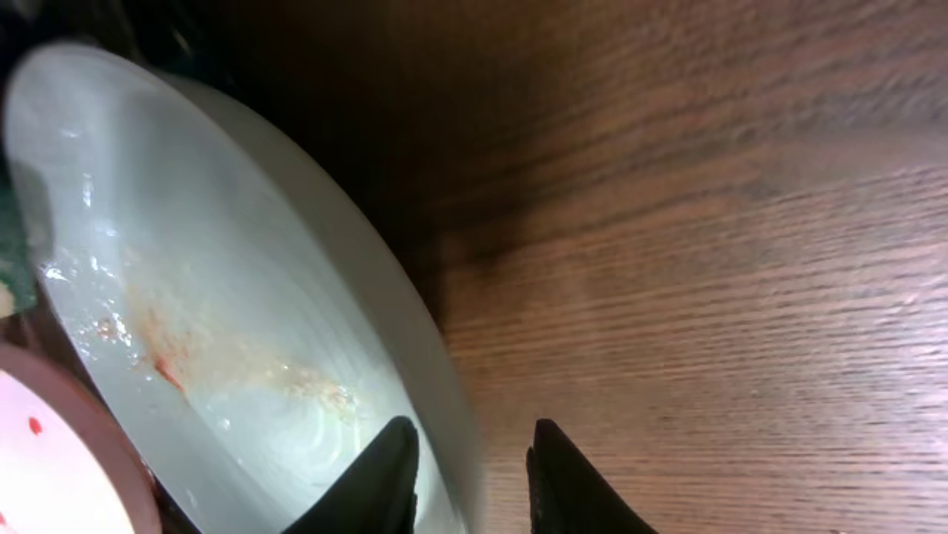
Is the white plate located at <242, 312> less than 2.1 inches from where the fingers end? No.
